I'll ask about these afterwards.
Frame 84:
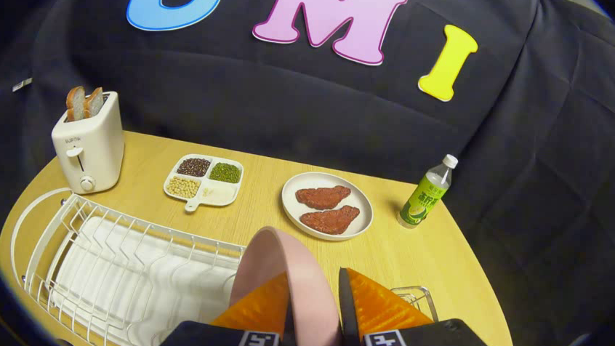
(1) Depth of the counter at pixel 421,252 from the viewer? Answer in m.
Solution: around 0.445 m
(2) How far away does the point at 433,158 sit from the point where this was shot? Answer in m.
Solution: around 0.792 m
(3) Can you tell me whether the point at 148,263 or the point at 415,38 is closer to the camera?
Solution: the point at 148,263
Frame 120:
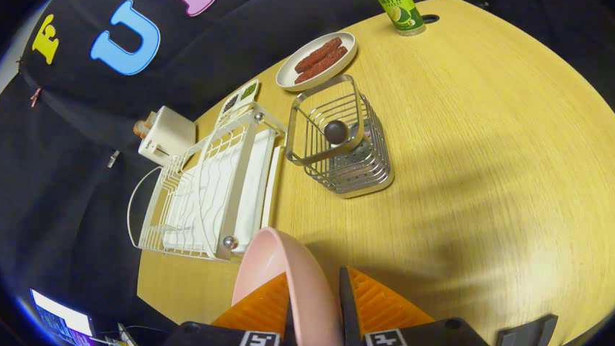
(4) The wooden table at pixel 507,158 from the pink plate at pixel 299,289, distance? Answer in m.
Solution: around 0.220 m
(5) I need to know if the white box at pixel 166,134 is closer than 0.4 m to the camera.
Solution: no
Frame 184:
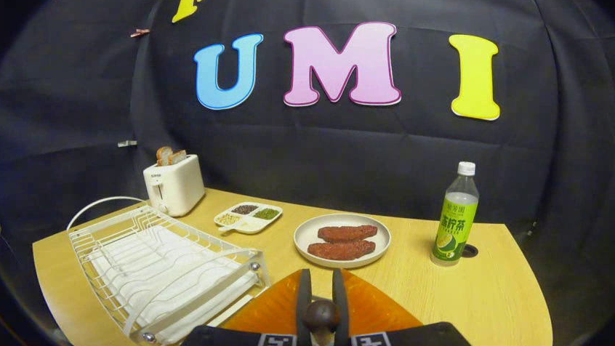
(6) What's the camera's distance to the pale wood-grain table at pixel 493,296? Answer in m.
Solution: around 0.232 m
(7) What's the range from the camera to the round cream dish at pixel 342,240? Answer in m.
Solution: around 0.446 m
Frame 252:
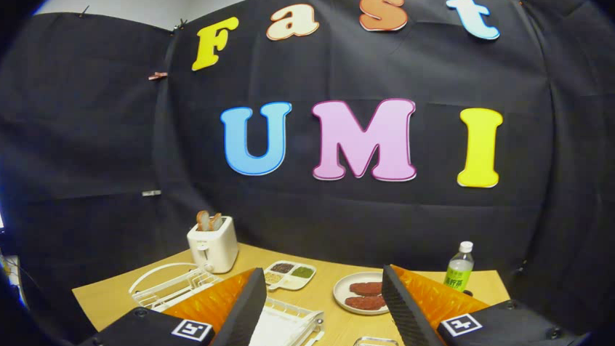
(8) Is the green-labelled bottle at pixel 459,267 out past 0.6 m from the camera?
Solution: no
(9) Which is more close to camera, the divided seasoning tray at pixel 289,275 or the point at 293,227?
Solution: the divided seasoning tray at pixel 289,275
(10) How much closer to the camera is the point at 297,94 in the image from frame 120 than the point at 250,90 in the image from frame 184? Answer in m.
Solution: 0.249 m
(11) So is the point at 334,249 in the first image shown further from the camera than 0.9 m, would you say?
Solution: no
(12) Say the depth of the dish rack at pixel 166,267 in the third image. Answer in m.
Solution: around 0.354 m
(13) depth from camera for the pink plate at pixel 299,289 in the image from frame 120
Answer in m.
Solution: around 0.098 m
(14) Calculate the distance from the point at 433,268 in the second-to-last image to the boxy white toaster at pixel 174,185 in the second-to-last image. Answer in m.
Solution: around 0.641 m
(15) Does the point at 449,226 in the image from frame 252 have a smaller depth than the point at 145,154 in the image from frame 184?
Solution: yes
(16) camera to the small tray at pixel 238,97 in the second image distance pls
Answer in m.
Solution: around 0.605 m
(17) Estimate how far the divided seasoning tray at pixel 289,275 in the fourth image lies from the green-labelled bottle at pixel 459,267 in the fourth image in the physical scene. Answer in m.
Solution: around 0.466 m
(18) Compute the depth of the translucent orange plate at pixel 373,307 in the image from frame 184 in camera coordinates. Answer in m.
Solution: around 0.091 m
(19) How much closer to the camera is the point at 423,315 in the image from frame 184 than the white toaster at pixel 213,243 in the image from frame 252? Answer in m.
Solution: 0.393 m
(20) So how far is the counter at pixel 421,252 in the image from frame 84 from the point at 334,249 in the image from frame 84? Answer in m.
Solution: around 0.205 m
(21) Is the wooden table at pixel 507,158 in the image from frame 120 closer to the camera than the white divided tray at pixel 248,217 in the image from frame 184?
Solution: yes
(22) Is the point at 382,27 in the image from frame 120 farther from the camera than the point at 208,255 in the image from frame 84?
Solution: yes
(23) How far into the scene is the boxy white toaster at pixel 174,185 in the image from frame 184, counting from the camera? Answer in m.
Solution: around 0.570 m
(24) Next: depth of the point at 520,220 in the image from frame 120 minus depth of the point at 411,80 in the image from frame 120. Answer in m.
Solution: around -0.161 m
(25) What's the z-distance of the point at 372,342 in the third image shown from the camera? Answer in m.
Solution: around 0.060 m
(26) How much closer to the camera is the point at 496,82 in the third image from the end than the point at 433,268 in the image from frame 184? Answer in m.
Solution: 0.143 m
